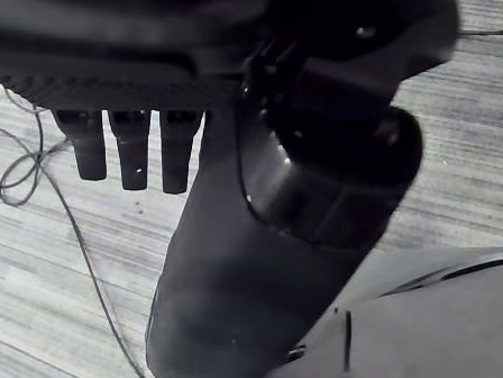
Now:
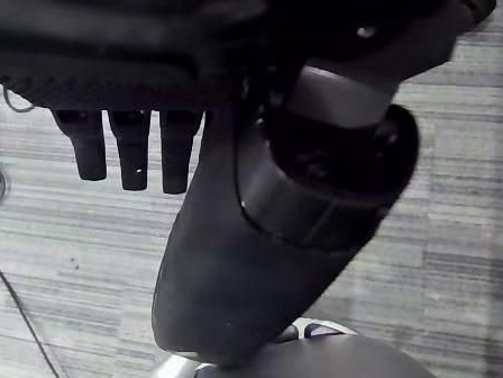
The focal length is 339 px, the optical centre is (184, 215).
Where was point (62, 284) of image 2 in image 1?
[124, 225]
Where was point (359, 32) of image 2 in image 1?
on the gripper
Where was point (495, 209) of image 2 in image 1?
out of view
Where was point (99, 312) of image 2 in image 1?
[156, 258]
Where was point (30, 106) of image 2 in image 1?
hidden
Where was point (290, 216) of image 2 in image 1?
on the gripper
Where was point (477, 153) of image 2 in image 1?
out of view
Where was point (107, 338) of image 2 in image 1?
hidden
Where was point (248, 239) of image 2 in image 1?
on the gripper
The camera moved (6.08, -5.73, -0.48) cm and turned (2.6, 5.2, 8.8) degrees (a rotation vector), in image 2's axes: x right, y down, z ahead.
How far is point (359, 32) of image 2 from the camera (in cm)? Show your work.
Same point in image 1: it moves with the camera, so can't triangulate
Estimated depth: about 5.4 cm
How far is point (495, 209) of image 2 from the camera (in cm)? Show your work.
Same point in image 1: out of view, so can't triangulate
Estimated depth: about 55.4 cm
